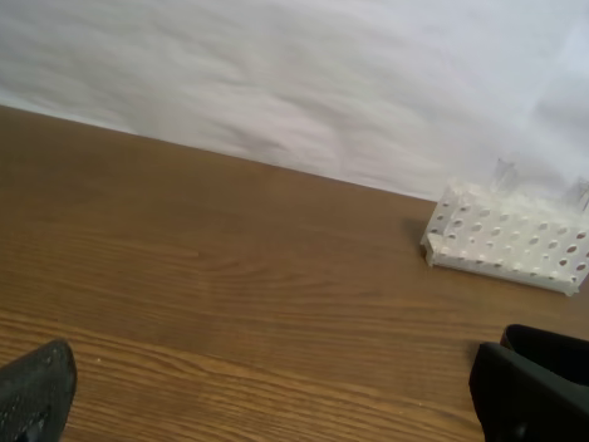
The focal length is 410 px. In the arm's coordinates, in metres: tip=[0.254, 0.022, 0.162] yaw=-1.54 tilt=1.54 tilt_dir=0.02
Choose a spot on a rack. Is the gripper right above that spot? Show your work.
Rack: pixel (518, 236)
Spot straight below the gripper: below the picture
Gap right in the picture ≈ 0.276 m
Gap up in the picture ≈ 0.328 m
Picture right, in the arm's axes = (cos(yaw), sin(yaw)) = (cos(-1.54), sin(-1.54)) = (0.031, -1.000)
Picture up, in the arm's axes = (-sin(yaw), cos(yaw)) = (1.000, 0.031)
Move = gap right * picture right + gap up * picture up = 0.276 * (0.031, -1.000) + 0.328 * (1.000, 0.031) = (0.337, -0.266) m
New position = tip + move = (0.254, 0.022) + (0.337, -0.266) = (0.591, -0.244) m
Length of the move = sqrt(0.337^2 + (-0.266)^2) = 0.429 m
Lined up (within 0.02 m)? 0.429 >= 0.02, so no
